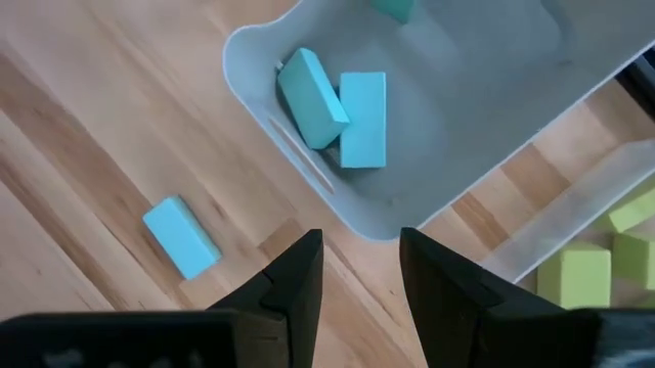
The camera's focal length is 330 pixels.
Suppose the image were accidentally flipped horizontally. Would the yellow-green block at 574,275 then show up to the left or right of the light blue rectangular block at 362,88?
Left

If a robot used the yellow-green block at 574,275's position as its estimate of where the light blue rectangular block at 362,88 is, which way would that estimate be off in the image, right or left?
Right

